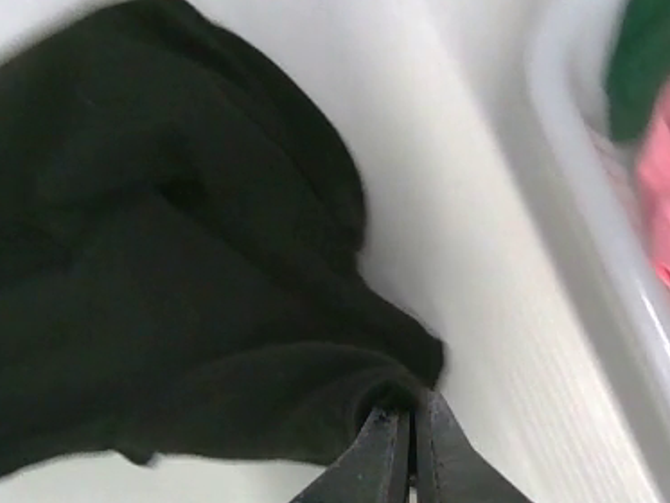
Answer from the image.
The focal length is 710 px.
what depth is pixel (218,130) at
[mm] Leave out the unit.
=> 366
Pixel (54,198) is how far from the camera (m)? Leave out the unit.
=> 0.385
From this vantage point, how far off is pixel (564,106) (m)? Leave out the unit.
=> 0.248
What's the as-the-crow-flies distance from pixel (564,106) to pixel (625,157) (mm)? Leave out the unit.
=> 56
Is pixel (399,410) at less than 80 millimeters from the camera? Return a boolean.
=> false
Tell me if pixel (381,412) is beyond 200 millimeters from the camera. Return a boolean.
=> false
